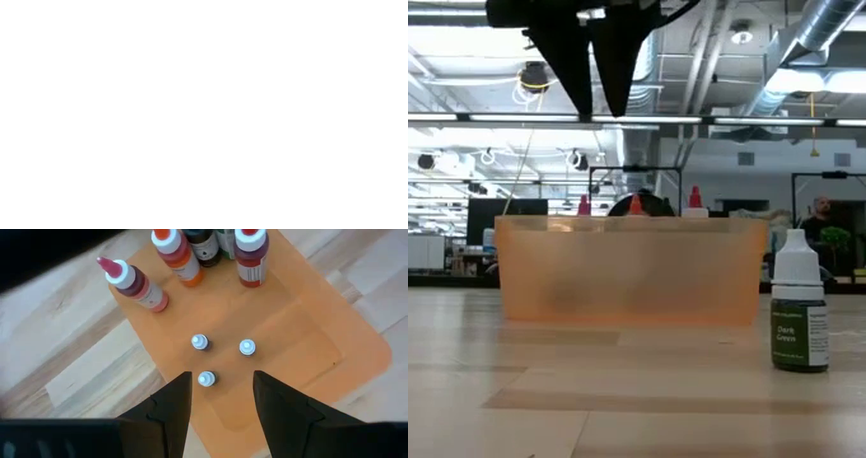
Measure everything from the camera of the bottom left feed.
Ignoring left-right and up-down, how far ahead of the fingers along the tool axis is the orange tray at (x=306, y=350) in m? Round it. It's 0.13 m.
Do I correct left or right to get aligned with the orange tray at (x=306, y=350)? Right, that's it.
